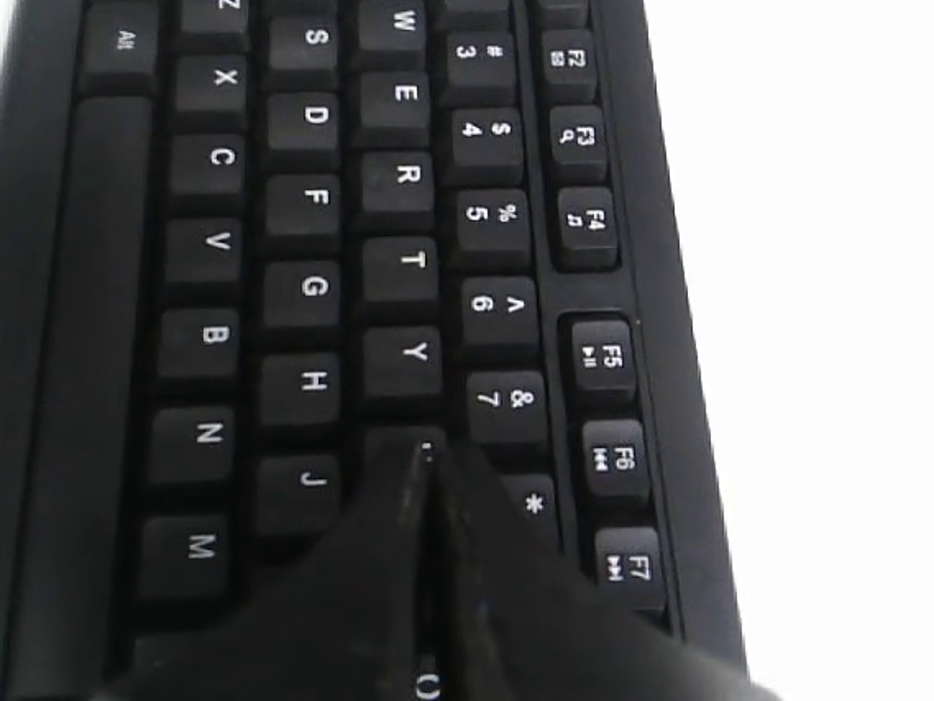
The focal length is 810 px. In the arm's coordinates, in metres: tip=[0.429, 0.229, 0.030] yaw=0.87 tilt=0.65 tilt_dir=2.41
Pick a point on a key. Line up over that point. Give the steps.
Key: at (194, 439)
Spot straight below the gripper: (423, 543)
Offset right in the picture ~ -0.041 m
Offset up in the picture ~ 0.018 m
Picture right, in the arm's axes = (cos(yaw), sin(yaw)) = (cos(0.87), sin(0.87)) = (0.645, 0.764)
Picture up, in the arm's axes = (-sin(yaw), cos(yaw)) = (-0.764, 0.645)
Move = offset right * picture right + offset up * picture up = -0.041 * (0.645, 0.764) + 0.018 * (-0.764, 0.645) = (-0.040, -0.020) m
Target = tip + move = (0.429, 0.229) + (-0.040, -0.020) = (0.389, 0.209) m
Distance to move = sqrt((-0.040)**2 + (-0.020)**2) = 0.045 m
Lined up before moving (within 0.02 m)? 0.045 >= 0.02, so no
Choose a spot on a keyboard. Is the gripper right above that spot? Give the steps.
Keyboard: at (317, 207)
Spot straight below the gripper: (423, 543)
Offset right in the picture ~ -0.022 m
Offset up in the picture ~ 0.064 m
Picture right, in the arm's axes = (cos(yaw), sin(yaw)) = (cos(0.87), sin(0.87)) = (0.645, 0.764)
Picture up, in the arm's axes = (-sin(yaw), cos(yaw)) = (-0.764, 0.645)
Move = offset right * picture right + offset up * picture up = -0.022 * (0.645, 0.764) + 0.064 * (-0.764, 0.645) = (-0.063, 0.024) m
Target = tip + move = (0.429, 0.229) + (-0.063, 0.024) = (0.366, 0.253) m
Distance to move = sqrt((-0.063)**2 + 0.024**2) = 0.067 m
Lined up (within 0.02 m)? 0.067 >= 0.02, so no
